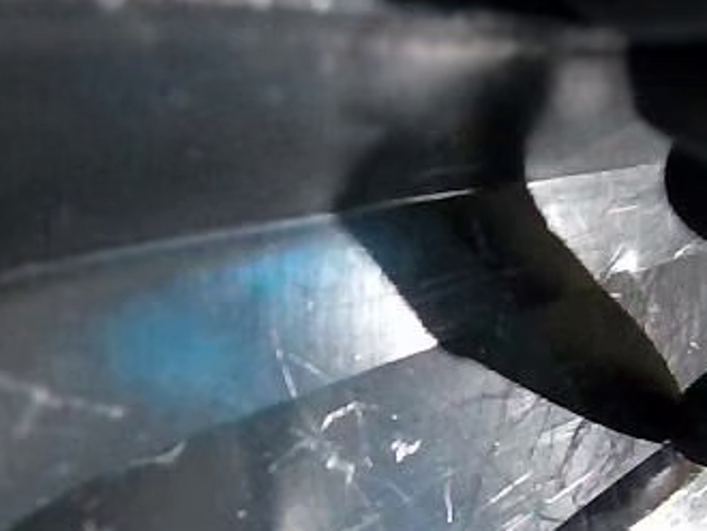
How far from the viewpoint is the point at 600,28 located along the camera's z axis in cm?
8.7

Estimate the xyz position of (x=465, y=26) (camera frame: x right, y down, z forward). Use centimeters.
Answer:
(1.5, -3.0, 8.7)

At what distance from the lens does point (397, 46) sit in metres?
0.115

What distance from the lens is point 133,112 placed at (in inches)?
4.42

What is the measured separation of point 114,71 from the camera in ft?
0.260

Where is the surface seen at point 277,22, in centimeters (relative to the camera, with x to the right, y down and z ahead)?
(-0.8, -2.6, 7.8)

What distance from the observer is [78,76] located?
0.251ft

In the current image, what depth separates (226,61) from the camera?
4.36 inches

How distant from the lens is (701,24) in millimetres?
88

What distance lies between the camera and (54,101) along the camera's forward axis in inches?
3.19

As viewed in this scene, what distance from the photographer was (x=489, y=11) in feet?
0.262
